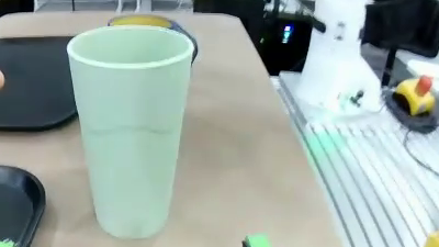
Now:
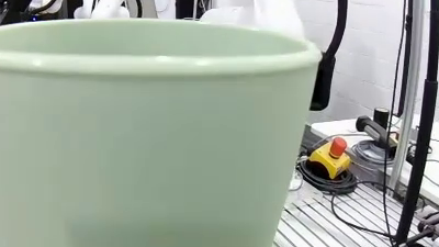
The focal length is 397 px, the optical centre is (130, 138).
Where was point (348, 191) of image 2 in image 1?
[425, 131]
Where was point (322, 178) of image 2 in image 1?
[404, 111]
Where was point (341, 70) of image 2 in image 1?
out of view
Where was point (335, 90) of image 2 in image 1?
out of view
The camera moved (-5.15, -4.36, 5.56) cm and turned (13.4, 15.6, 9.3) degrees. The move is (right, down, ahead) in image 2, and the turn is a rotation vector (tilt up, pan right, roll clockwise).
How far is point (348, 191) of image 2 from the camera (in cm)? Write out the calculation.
In image 1: (425, 131)
Lens distortion: too large to triangulate
Depth by eye ≈ 83.5 cm
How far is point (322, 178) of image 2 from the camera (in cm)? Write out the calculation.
In image 1: (404, 111)
Lens distortion: too large to triangulate
Depth by eye ≈ 87.7 cm
